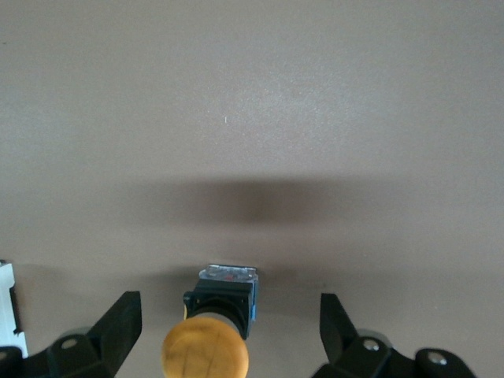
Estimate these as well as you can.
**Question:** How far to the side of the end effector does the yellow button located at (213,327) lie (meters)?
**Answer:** left by 0.007

